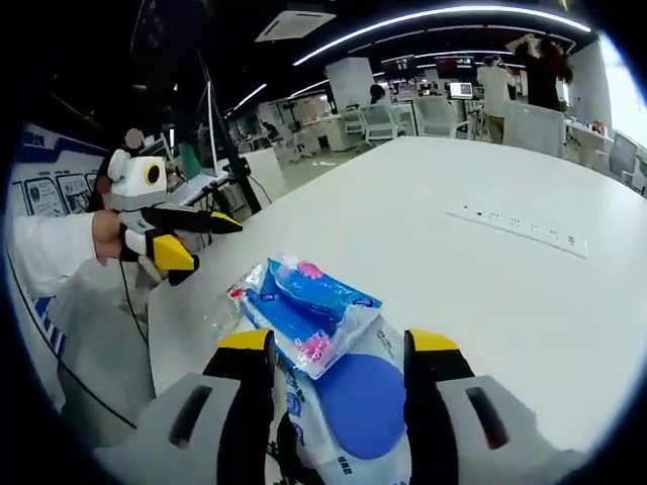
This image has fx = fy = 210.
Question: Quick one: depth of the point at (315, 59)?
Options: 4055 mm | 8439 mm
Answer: 4055 mm

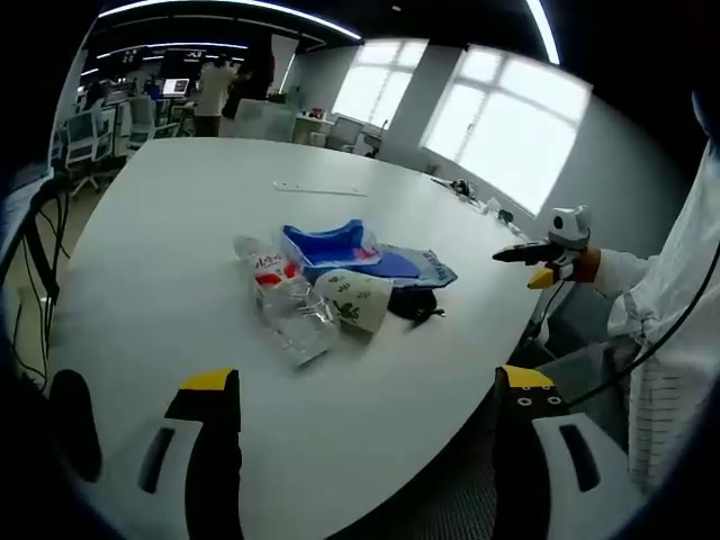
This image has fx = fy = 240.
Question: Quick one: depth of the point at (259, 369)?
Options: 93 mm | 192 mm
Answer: 192 mm

